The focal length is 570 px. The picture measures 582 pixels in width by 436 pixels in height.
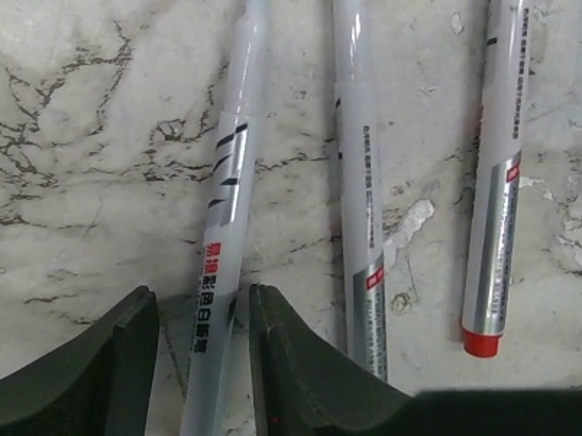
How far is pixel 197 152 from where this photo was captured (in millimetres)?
142

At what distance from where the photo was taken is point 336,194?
15.2 centimetres

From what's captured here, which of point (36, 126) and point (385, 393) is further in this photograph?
point (36, 126)

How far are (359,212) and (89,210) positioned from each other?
68 mm

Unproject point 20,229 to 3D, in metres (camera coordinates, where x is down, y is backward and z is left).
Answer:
(0.003, -0.138, 0.069)

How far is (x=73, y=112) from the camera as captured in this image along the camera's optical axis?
0.134 meters

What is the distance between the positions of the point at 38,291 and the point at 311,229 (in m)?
0.074

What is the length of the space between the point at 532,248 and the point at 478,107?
1.71 inches

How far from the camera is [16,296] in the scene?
141 millimetres

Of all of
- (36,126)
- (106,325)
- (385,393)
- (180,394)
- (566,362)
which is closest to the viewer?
(385,393)

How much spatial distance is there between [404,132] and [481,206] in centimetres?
2.8

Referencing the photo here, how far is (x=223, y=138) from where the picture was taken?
0.141 metres

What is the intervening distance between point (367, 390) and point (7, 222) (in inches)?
4.04

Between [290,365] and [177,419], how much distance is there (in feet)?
0.269

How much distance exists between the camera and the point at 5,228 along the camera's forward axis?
5.40 inches

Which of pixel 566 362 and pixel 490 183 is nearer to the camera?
pixel 490 183

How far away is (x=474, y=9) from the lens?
14.8cm

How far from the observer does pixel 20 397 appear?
72 mm

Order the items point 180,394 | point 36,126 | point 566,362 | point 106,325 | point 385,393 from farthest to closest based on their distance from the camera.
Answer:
point 566,362 > point 180,394 > point 36,126 > point 106,325 > point 385,393

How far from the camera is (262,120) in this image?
0.475 ft

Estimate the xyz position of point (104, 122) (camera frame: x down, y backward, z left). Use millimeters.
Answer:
(-24, -136, 46)

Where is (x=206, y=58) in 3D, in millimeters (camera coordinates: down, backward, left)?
(-39, -138, 21)
